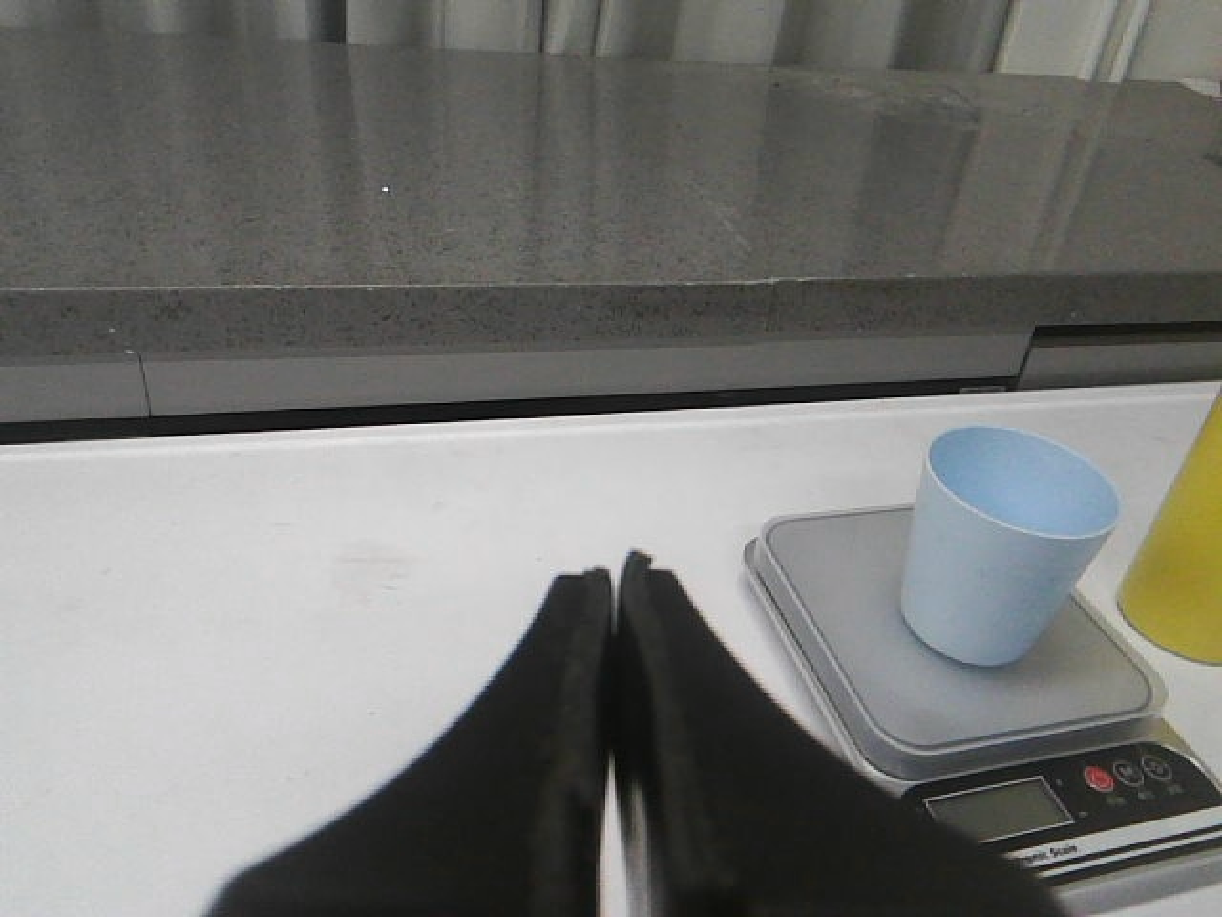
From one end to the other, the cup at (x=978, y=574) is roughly 10.0 cm.
